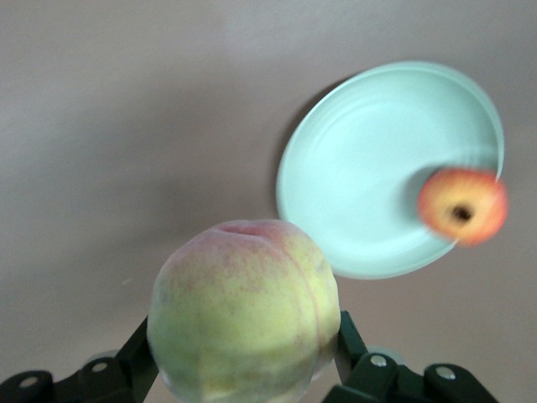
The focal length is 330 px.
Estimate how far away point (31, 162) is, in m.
0.320
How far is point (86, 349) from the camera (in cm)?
42.4
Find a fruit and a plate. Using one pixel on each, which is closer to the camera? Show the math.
Fruit: pixel (243, 322), depth ≈ 10.3 cm
Plate: pixel (401, 121), depth ≈ 31.6 cm
Comparison: 10.3 < 31.6
Answer: fruit
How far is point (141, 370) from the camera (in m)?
0.122
